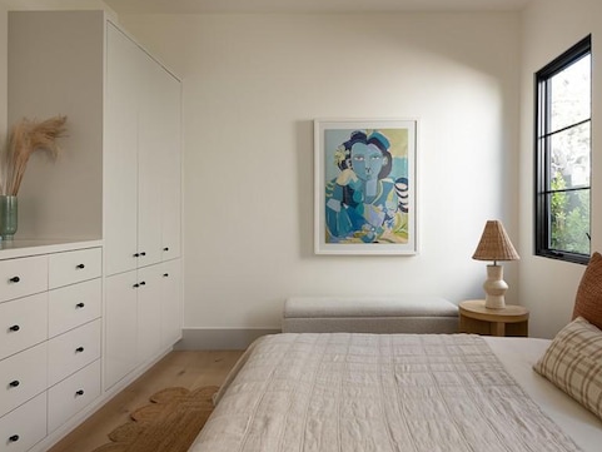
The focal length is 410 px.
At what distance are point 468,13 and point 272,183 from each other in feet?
7.25

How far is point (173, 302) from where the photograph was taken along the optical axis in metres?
3.46

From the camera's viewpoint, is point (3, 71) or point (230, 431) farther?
point (3, 71)

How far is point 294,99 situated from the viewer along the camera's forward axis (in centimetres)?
353

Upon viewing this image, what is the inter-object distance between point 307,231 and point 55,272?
193cm

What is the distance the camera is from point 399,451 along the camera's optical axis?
1.03 meters

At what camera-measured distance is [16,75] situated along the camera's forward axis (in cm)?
250

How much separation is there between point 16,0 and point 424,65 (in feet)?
9.48

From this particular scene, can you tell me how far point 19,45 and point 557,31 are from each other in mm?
3473

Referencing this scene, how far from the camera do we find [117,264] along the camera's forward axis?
2.64 m

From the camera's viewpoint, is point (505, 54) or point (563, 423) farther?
point (505, 54)

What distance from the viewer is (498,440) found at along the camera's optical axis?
1067 mm

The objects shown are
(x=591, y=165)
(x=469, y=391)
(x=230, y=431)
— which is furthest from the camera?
(x=591, y=165)

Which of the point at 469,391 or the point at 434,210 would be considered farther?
the point at 434,210

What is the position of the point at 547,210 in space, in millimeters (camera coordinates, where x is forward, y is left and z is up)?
(3087, -1907, 117)

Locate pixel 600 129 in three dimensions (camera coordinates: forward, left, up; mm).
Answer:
(2304, -1745, 562)

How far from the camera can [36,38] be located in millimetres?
2483

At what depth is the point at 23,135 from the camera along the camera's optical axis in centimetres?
239

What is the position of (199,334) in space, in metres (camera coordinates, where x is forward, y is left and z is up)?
(3.63, 0.86, -0.93)

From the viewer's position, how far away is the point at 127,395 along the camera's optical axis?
9.21 ft

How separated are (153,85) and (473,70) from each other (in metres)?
2.59

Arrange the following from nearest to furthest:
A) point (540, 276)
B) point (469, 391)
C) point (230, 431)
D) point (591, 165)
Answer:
point (230, 431) < point (469, 391) < point (591, 165) < point (540, 276)

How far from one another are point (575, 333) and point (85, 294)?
235cm
